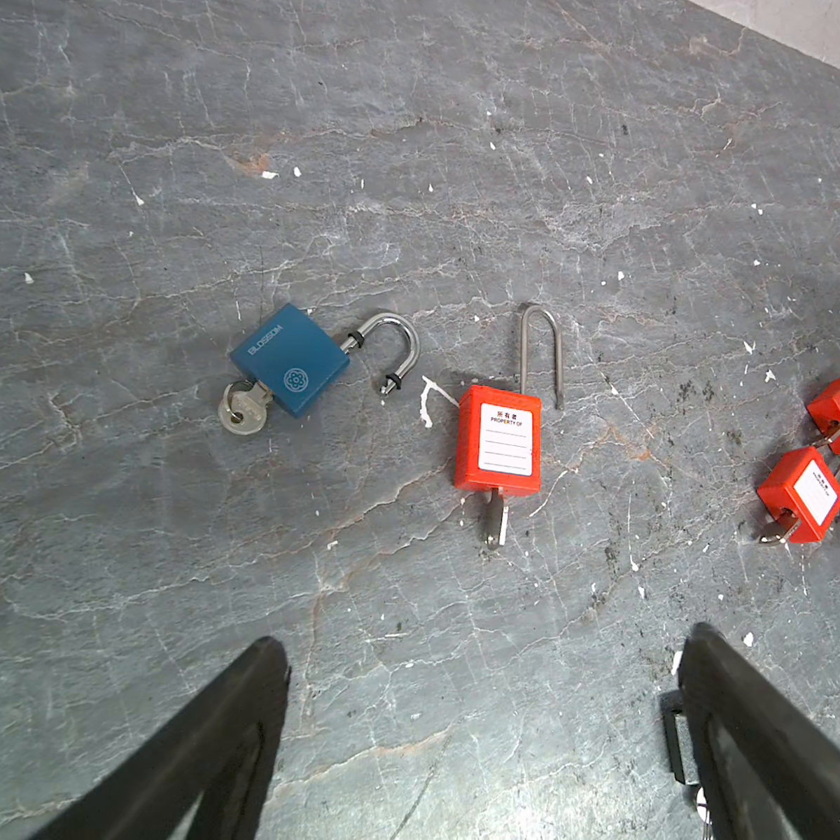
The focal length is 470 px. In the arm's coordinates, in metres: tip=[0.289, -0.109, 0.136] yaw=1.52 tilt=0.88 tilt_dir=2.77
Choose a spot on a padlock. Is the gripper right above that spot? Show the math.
Padlock: at (499, 415)
Where the gripper would land: (379, 625)
Offset right in the picture ~ 0.048 m
Offset up in the picture ~ 0.088 m
Picture right, in the arm's axes = (cos(yaw), sin(yaw)) = (cos(1.52), sin(1.52)) = (0.051, 0.999)
Picture up, in the arm's axes = (-sin(yaw), cos(yaw)) = (-0.999, 0.051)
Move = offset right * picture right + offset up * picture up = 0.048 * (0.051, 0.999) + 0.088 * (-0.999, 0.051) = (-0.085, 0.052) m
Goal = tip + move = (0.289, -0.109) + (-0.085, 0.052) = (0.204, -0.057) m
Length of the move = sqrt((-0.085)**2 + 0.052**2) = 0.100 m
Lined up (within 0.02 m)? 0.100 >= 0.02, so no
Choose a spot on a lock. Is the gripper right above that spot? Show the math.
Lock: at (803, 494)
Where the gripper would land: (379, 625)
Offset right in the picture ~ 0.249 m
Offset up in the picture ~ 0.063 m
Picture right, in the arm's axes = (cos(yaw), sin(yaw)) = (cos(1.52), sin(1.52)) = (0.051, 0.999)
Picture up, in the arm's axes = (-sin(yaw), cos(yaw)) = (-0.999, 0.051)
Move = offset right * picture right + offset up * picture up = 0.249 * (0.051, 0.999) + 0.063 * (-0.999, 0.051) = (-0.050, 0.252) m
Goal = tip + move = (0.289, -0.109) + (-0.050, 0.252) = (0.239, 0.143) m
Length of the move = sqrt((-0.050)**2 + 0.252**2) = 0.257 m
Lined up (within 0.02 m)? 0.257 >= 0.02, so no
